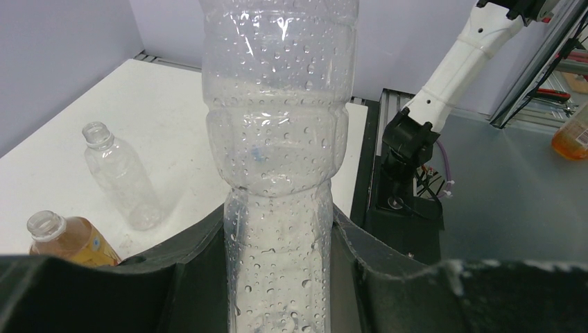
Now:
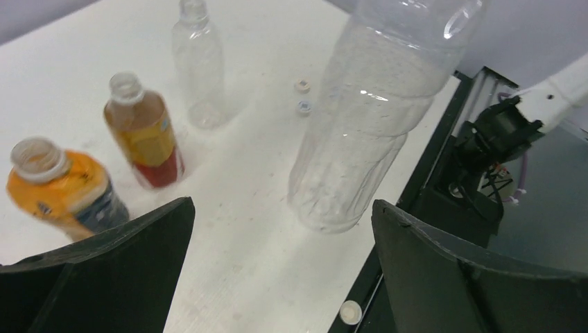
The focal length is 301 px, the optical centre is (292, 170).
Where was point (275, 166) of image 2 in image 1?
hidden
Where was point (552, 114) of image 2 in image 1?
[435, 114]
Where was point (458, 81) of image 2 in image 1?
[366, 107]
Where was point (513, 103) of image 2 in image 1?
[405, 114]
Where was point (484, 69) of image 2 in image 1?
[384, 91]
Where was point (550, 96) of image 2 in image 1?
[429, 101]
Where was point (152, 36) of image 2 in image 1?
[77, 160]
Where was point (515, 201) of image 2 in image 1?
[448, 193]
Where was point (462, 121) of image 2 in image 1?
[381, 140]
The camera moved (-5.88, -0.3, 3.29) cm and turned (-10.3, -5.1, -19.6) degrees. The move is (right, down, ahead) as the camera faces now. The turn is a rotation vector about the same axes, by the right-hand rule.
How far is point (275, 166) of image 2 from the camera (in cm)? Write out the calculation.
In image 1: hidden, so can't triangulate
Estimated depth: about 49.2 cm
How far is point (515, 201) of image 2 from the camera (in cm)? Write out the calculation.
In image 1: (448, 193)
Lens distortion: small
With the camera's turn undone = (448, 193) rotated by (10.3, 5.1, 19.6) degrees = (472, 197)
Shift in x = 472 - 515 = -43 px
Pixels from centre = 472 - 292 = 180 px
Depth = (focal length * move right - pixels from centre * move ahead) / shift = (301 * (-5.88) - 180 * 3.29) / (-43) = (-1769.88 - 592.2) / (-43) = -2362.08 / (-43) = 54.9 cm
